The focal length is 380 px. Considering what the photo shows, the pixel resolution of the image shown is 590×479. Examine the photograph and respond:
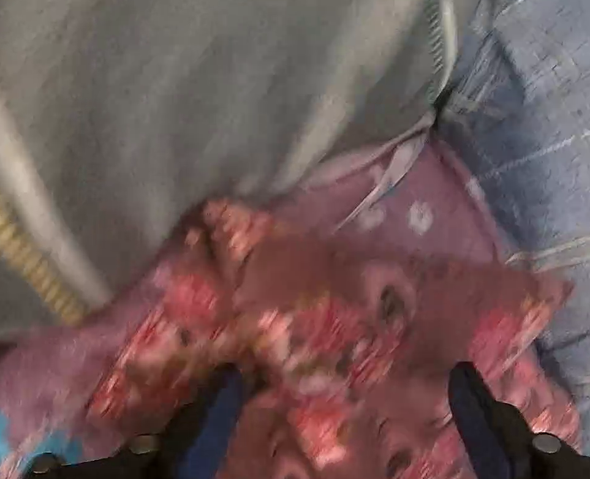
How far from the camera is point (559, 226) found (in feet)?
0.670

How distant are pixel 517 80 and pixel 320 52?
0.430 feet

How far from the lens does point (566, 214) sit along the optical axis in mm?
198

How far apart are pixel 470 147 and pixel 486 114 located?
24mm

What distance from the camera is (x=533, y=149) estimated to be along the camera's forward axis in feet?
0.618

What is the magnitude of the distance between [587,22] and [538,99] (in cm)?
6.0

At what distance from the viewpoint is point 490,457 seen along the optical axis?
0.071 meters

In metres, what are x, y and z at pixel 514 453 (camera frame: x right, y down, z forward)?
(0.047, 0.047, 0.063)

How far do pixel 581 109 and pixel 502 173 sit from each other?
0.067 metres

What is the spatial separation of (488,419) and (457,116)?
169 millimetres

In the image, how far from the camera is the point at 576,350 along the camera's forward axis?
0.223m

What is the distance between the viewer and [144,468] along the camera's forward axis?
66mm

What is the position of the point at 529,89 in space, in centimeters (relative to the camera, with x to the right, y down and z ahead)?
(12.6, -8.8, 16.9)

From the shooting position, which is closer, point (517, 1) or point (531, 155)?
point (517, 1)

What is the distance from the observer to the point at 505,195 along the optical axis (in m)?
0.218

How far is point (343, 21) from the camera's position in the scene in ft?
0.349

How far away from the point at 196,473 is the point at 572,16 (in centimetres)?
25.6

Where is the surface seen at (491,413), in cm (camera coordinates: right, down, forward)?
(4.9, 4.4, 7.9)

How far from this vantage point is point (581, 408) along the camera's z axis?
0.232 m

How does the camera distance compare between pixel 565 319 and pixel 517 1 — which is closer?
pixel 517 1
